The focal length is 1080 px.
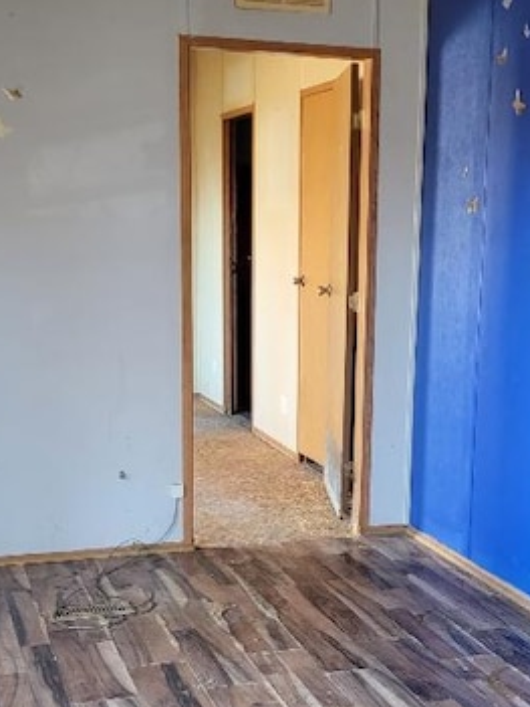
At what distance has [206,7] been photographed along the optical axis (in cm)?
455

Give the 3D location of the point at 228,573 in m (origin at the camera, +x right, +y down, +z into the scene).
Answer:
(-0.15, 0.91, 4.41)

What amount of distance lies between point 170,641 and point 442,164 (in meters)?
2.33

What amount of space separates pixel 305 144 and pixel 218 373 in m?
2.57

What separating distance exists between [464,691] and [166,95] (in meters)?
2.68

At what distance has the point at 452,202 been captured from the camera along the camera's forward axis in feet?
15.0

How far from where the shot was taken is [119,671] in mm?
3391

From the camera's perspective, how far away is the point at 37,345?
179 inches

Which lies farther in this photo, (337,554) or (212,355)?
(212,355)

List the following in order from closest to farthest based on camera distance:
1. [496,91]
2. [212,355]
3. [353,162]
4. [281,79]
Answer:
[496,91], [353,162], [281,79], [212,355]

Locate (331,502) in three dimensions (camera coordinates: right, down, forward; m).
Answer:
(0.34, 0.76, 5.43)

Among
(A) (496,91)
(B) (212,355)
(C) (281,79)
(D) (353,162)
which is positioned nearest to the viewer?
(A) (496,91)

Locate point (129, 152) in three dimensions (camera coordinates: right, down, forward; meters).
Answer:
(-0.54, -0.81, 4.56)

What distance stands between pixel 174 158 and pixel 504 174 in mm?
1363

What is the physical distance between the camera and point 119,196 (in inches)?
180

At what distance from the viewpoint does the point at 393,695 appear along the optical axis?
3175mm

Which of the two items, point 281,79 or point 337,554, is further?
point 281,79

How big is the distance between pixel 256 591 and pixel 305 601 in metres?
0.23

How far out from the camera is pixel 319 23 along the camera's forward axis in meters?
4.68

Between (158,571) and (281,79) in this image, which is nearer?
(158,571)

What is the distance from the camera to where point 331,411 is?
17.7ft

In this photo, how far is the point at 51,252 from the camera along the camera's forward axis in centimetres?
453

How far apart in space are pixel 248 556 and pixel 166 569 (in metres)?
0.38
